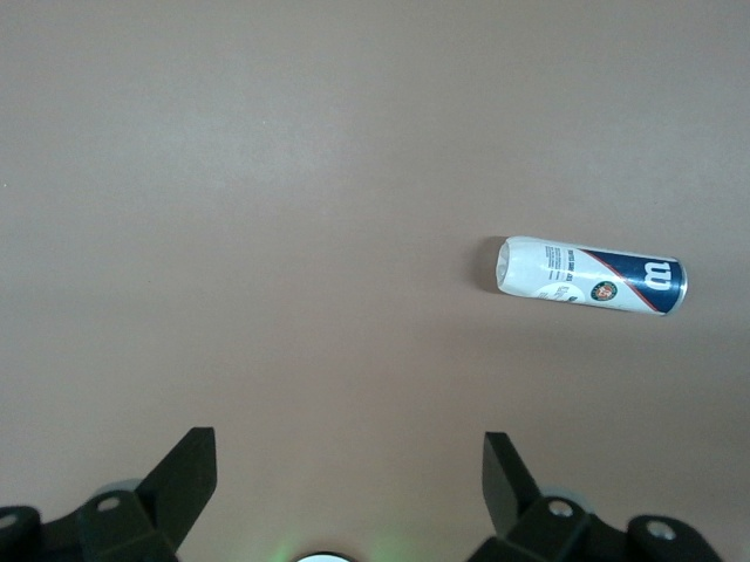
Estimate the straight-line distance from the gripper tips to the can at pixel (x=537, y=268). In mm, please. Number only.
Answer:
430
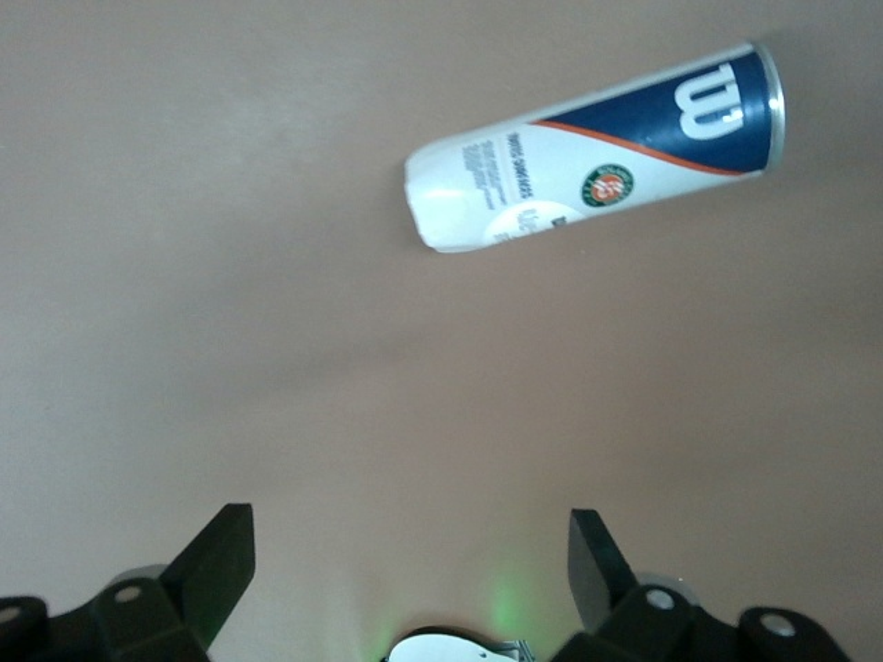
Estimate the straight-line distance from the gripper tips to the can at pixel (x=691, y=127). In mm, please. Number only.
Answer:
257
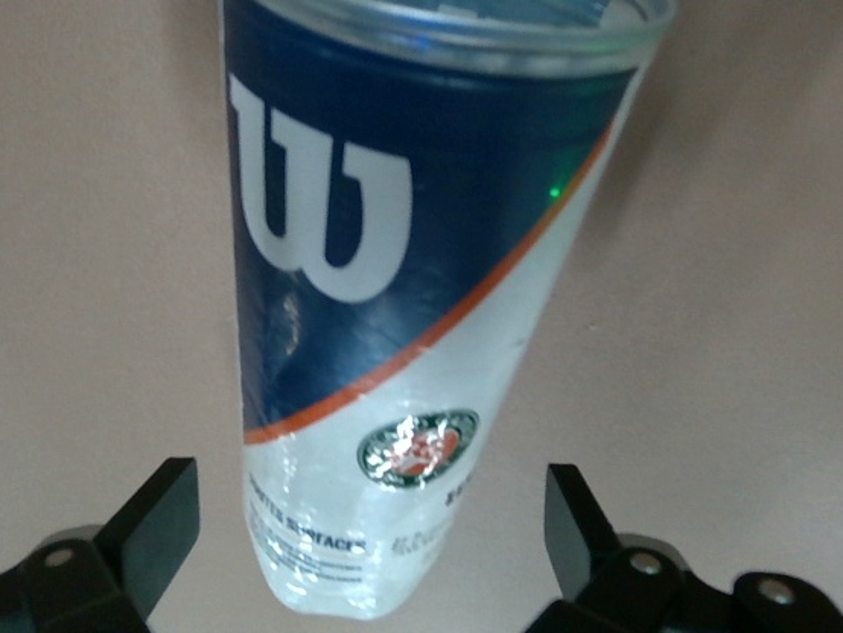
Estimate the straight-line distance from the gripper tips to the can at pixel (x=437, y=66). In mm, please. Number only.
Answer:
127
